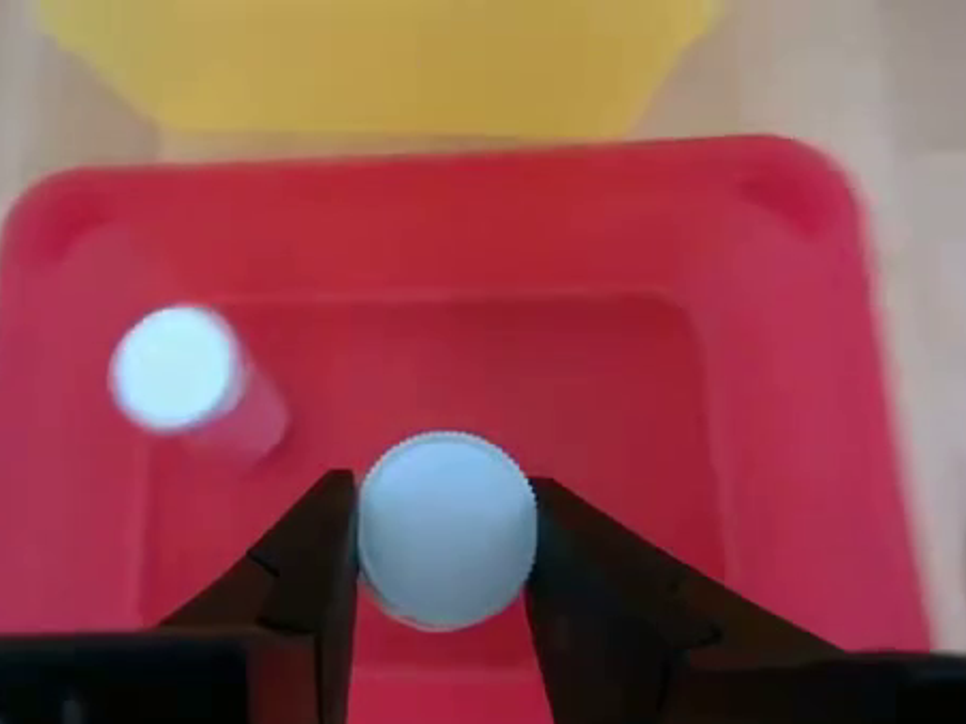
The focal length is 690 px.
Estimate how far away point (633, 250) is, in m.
0.19
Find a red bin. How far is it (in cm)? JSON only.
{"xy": [768, 385], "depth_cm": 17.4}
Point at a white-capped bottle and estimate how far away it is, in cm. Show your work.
Pixel: (445, 526)
Edges: (447, 432), (447, 631)
Size in the image = 631 - 432 = 199 px
Real size ~ 2.7 cm
Depth = focal length * real size / size in the image = 690 * 2.7 / 199 = 9.4 cm
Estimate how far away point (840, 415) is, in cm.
14.1
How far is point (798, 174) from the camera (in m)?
0.15
